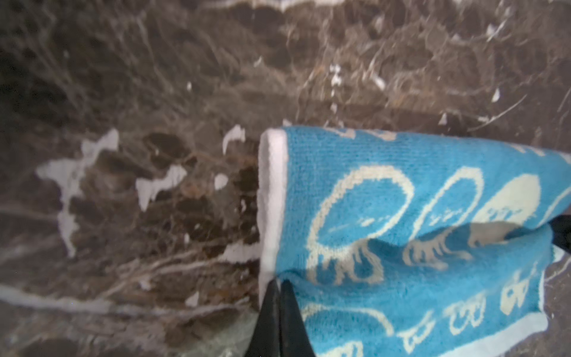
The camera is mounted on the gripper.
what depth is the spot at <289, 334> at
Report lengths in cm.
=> about 6.4 cm
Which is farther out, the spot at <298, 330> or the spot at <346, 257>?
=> the spot at <346, 257>
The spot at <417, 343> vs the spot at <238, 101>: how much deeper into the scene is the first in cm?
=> about 3.7 cm
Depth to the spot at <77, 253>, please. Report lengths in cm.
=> about 7.4 cm
